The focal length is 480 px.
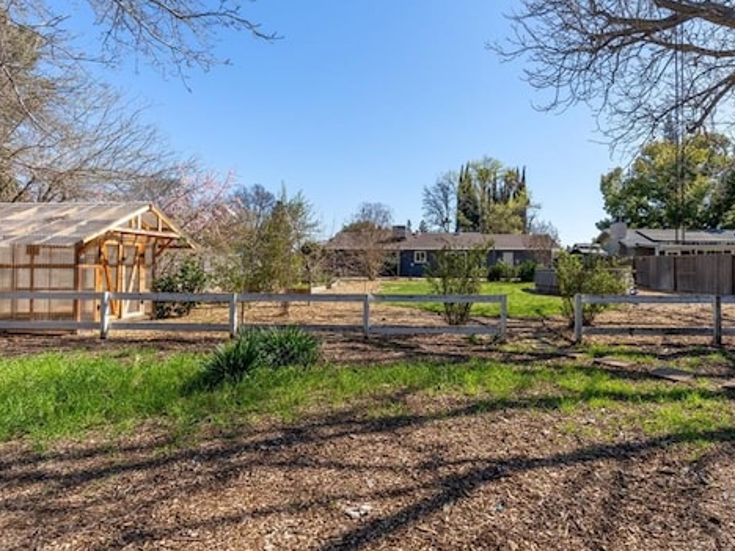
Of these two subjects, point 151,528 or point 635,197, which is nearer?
point 151,528

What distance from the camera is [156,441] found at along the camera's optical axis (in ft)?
13.4

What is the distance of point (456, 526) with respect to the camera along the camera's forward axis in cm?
264

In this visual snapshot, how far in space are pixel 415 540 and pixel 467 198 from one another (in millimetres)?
51530

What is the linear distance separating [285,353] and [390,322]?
198 inches

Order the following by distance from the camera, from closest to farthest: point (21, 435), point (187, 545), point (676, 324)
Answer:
1. point (187, 545)
2. point (21, 435)
3. point (676, 324)

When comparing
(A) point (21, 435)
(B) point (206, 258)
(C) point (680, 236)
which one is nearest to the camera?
(A) point (21, 435)

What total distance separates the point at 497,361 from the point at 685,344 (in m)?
3.84

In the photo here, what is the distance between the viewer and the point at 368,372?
613 cm

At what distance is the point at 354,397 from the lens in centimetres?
512

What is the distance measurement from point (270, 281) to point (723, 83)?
10.8 metres

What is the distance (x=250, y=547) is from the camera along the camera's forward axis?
8.41 feet

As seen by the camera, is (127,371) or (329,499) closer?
(329,499)

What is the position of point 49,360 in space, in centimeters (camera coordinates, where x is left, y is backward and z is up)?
(444, -735, -119)

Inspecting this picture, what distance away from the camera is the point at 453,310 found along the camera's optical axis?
32.3 feet

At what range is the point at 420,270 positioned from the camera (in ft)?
138

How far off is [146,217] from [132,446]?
1036cm

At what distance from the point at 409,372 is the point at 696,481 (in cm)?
347

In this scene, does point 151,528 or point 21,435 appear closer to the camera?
point 151,528

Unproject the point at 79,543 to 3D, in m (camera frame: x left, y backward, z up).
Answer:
(1.47, -2.70, -1.39)

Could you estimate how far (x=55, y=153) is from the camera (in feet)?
41.3

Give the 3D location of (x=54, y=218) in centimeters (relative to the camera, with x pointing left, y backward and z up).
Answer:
(711, -1187, 131)

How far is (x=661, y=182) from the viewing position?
3489cm
